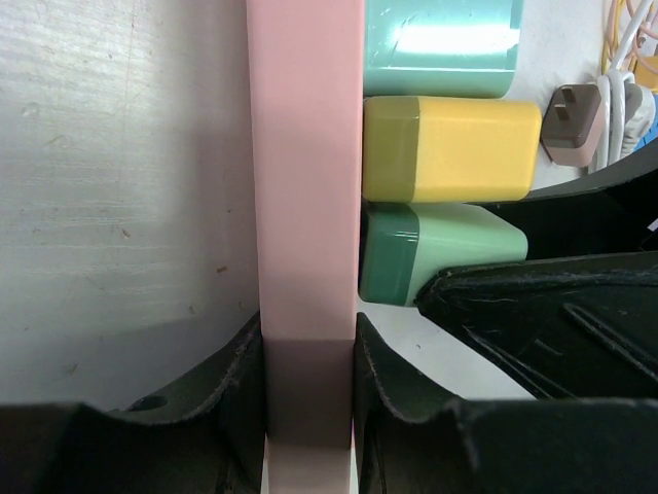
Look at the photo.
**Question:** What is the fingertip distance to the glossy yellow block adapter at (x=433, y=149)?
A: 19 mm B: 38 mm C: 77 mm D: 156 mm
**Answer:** C

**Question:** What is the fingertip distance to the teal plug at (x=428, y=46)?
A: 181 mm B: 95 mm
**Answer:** B

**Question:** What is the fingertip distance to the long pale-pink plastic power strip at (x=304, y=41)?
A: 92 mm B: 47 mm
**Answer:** A

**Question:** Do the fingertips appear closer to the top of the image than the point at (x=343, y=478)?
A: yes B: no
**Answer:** A

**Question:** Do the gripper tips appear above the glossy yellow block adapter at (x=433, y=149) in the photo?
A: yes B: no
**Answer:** B

